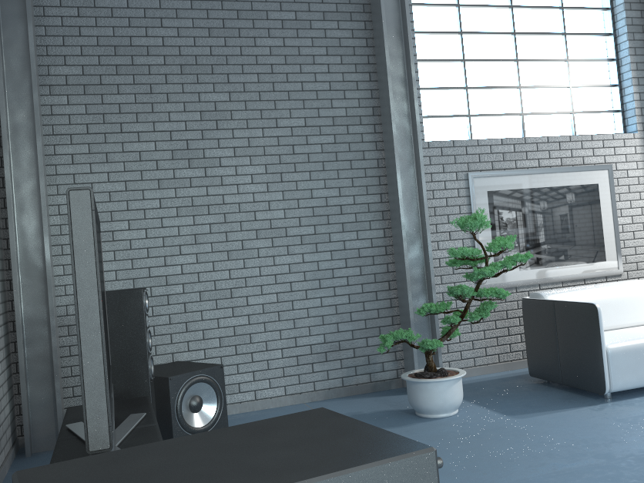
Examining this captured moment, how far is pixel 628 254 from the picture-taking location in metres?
6.30

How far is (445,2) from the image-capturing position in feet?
19.9

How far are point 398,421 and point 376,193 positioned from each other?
6.24ft

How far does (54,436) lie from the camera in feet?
15.1

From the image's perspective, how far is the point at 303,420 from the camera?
1.77ft

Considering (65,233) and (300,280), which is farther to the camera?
(300,280)

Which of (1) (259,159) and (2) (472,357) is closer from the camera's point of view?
(1) (259,159)

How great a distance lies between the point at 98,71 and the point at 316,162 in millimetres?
1777

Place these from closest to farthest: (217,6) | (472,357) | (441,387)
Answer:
(441,387)
(217,6)
(472,357)

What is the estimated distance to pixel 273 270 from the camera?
5310 mm

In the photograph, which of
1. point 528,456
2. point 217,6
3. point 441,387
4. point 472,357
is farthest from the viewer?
point 472,357

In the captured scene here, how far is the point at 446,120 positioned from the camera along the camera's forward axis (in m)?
6.03

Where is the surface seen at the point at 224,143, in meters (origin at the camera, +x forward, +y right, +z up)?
(5.23, -0.75, 0.75)

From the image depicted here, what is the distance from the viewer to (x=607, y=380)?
4.53 metres

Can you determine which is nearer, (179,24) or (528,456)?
(528,456)

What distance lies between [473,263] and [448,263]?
162mm

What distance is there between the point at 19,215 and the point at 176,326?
134cm

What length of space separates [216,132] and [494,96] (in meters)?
2.61

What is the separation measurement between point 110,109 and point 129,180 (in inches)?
21.4

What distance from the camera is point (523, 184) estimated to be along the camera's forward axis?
5987mm

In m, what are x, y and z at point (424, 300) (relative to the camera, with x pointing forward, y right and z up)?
(5.44, 0.81, -0.46)

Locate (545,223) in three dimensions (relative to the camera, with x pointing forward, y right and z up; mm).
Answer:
(6038, 1976, 157)

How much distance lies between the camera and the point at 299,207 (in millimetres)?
5388
